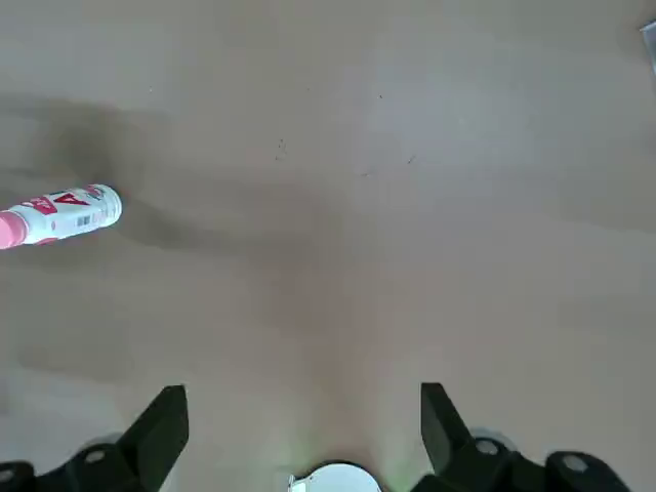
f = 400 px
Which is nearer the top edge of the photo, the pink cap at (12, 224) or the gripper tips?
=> the pink cap at (12, 224)
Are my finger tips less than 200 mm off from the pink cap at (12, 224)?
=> no
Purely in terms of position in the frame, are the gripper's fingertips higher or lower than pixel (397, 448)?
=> higher
